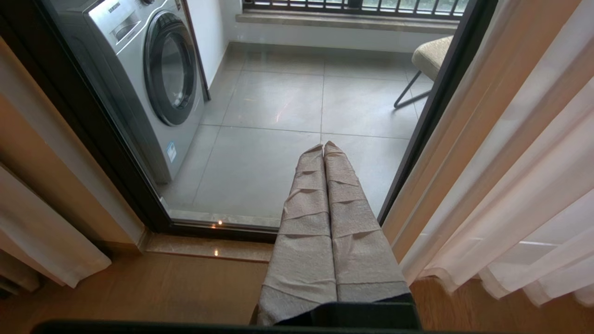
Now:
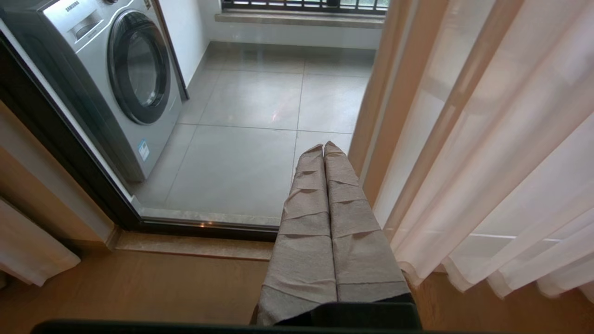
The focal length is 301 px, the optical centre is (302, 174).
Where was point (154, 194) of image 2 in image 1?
[181, 196]
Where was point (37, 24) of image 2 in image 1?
[82, 26]
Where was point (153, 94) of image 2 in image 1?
[180, 95]
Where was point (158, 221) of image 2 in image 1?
[187, 223]
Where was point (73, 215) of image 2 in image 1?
[108, 218]
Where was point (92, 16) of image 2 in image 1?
[130, 18]
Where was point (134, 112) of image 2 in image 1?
[165, 114]
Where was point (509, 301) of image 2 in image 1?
[546, 309]
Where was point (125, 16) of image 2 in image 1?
[159, 17]
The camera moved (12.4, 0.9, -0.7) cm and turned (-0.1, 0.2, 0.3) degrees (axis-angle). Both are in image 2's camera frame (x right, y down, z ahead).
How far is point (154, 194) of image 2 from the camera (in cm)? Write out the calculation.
Match in image 1: (181, 196)
Lens distortion: small
Without the rotation = (181, 196) rotated by (0.1, -0.2, -0.3) degrees = (180, 196)
Shift in x = 180 - 154 = 26 px
Pixels from centre = 180 - 302 = -122 px
Depth = (focal length × move right - pixels from centre × move ahead) / shift = (301 × 12.4 - (-122) × (-0.7)) / 26 = (3732.4 - 85.4) / 26 = 3647 / 26 = 140.3 cm
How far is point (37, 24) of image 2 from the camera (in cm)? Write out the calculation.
Match in image 1: (82, 26)
Lens distortion: too large to triangulate
Estimated depth ≈ 80.8 cm
